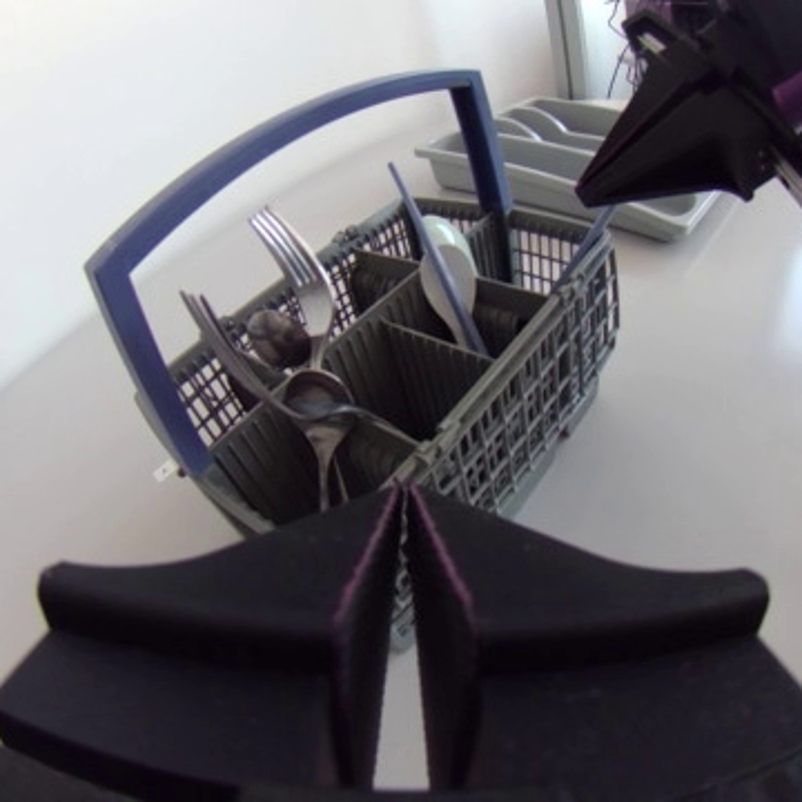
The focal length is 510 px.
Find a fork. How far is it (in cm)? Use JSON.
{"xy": [286, 246], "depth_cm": 20.1}
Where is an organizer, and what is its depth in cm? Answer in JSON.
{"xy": [480, 411], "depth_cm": 17.9}
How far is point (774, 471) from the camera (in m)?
0.238
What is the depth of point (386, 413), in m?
0.255
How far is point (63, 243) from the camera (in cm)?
55.0
